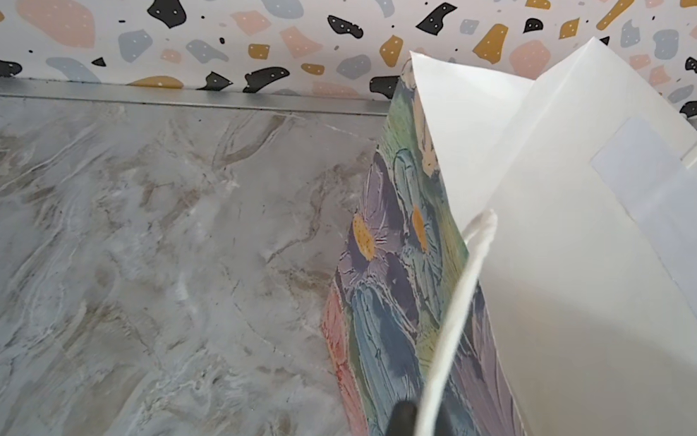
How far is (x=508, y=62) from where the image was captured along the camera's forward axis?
0.564 meters

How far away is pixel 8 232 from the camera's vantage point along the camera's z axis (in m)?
0.411

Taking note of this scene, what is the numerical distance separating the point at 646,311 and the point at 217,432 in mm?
287

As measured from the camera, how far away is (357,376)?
29.7 centimetres

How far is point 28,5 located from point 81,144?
121 mm

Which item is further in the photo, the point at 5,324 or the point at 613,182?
the point at 5,324

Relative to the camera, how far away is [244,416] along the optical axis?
367mm

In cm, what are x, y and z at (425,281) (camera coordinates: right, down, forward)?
(2.9, 2.1, 17.1)

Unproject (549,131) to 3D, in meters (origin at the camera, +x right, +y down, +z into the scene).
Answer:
(0.101, -0.040, 0.221)

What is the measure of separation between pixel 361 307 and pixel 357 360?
4.1cm

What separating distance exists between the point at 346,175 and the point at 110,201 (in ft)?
0.676

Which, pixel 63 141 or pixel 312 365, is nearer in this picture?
pixel 312 365

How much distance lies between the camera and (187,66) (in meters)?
0.516

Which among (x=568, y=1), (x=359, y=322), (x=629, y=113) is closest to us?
(x=629, y=113)

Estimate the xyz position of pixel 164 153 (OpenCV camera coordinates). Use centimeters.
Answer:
(-16.6, -5.9, 46.8)

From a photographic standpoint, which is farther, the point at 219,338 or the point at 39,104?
the point at 39,104

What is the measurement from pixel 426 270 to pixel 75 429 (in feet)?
0.952

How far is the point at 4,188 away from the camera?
0.428m

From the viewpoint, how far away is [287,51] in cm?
51.6

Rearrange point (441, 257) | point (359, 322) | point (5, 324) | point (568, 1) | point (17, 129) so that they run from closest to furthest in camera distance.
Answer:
1. point (441, 257)
2. point (359, 322)
3. point (5, 324)
4. point (17, 129)
5. point (568, 1)

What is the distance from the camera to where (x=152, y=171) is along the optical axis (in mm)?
457

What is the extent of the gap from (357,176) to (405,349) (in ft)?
1.002

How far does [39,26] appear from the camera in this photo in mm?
461
